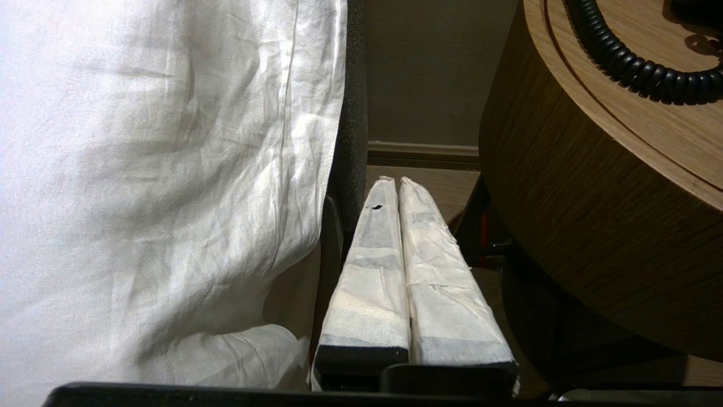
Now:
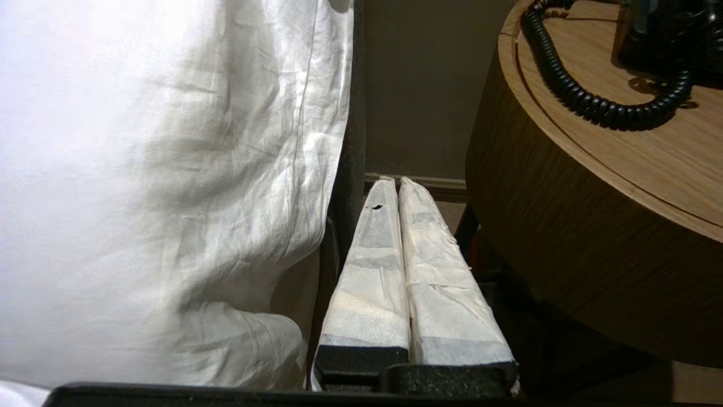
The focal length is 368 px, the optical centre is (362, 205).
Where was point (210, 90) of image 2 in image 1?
[166, 73]
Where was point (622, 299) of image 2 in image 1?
[662, 300]
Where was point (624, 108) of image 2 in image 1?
[685, 77]
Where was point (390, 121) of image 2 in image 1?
[394, 85]
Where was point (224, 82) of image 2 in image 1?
[184, 62]
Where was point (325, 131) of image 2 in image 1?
[318, 112]
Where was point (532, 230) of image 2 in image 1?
[559, 221]
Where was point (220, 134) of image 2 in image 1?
[182, 130]
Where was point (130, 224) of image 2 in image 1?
[65, 260]
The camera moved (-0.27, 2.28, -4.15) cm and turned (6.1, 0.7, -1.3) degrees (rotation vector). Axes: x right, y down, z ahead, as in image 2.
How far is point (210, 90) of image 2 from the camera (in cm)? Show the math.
In image 1: (166, 73)
Lens distortion: small
Corrected for the turn = (166, 73) rotated by (-6.1, -0.7, 1.3) degrees = (169, 111)
Shift in x = 169 - 210 = -41 px
Pixels from centre = 169 - 362 = -193 px
Depth = (focal length × move right - pixels from centre × move ahead) / shift = (368 × (-0.27) - (-193) × (-4.15)) / (-41) = (-99.36 - 800.95) / (-41) = -900.31 / (-41) = 22.0 cm
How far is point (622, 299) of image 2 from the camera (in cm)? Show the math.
In image 1: (662, 300)
Lens distortion: small
Corrected for the turn = (662, 300) rotated by (-6.1, -0.7, 1.3) degrees = (662, 349)
Shift in y = 349 - 299 = 50 px
Pixels from centre = 349 - 205 = 144 px
Depth = (focal length × move down - pixels from centre × move ahead) / shift = (368 × 2.28 - 144 × (-4.15)) / 50 = (839.04 - (-597.6)) / 50 = 1436.64 / 50 = 28.7 cm
